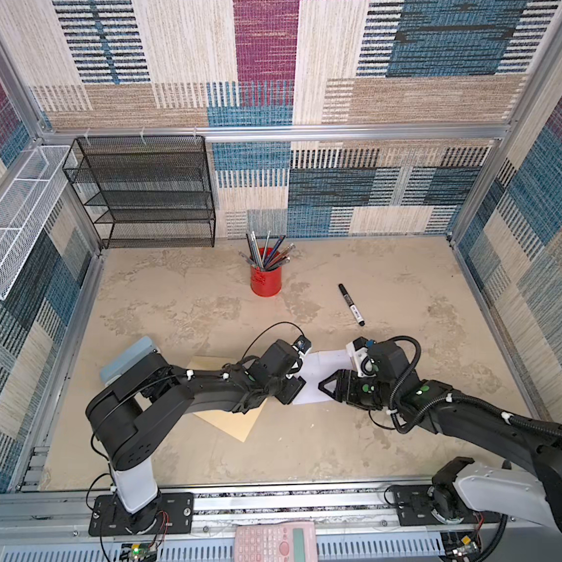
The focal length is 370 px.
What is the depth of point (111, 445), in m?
0.465
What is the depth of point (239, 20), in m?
0.767
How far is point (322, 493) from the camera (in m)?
0.785
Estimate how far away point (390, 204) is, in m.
1.181
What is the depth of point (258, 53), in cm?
81.7
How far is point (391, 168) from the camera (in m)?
1.072
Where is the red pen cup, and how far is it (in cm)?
(265, 282), 103.6 cm
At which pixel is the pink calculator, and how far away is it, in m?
(271, 542), 0.707 m
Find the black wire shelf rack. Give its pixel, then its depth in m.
(136, 191), 1.105 m
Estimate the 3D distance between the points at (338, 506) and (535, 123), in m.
0.984
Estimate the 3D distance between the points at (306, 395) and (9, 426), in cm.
67.1
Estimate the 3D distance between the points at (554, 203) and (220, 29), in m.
0.823
